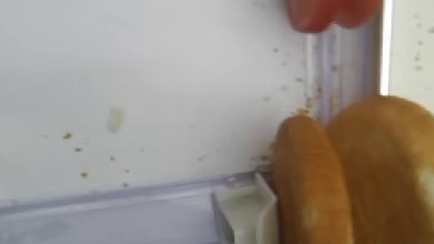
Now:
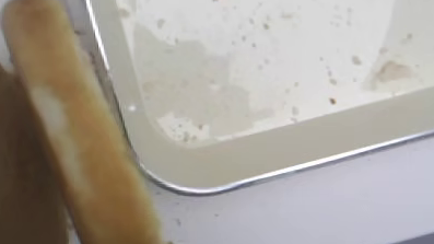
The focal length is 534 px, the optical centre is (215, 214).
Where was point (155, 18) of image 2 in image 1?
hidden
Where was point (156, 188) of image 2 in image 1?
hidden
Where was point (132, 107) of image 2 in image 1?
hidden
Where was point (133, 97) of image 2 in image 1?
hidden
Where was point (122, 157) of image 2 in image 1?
out of view
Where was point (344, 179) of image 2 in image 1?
out of view
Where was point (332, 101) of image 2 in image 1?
out of view
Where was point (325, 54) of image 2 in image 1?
out of view
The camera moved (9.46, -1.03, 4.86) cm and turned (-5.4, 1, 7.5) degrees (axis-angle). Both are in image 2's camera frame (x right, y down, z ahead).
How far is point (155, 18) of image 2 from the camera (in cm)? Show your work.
Same point in image 1: hidden, so can't triangulate
Depth ≈ 18.9 cm
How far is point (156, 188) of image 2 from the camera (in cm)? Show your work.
Same point in image 1: hidden, so can't triangulate
Depth ≈ 21.8 cm
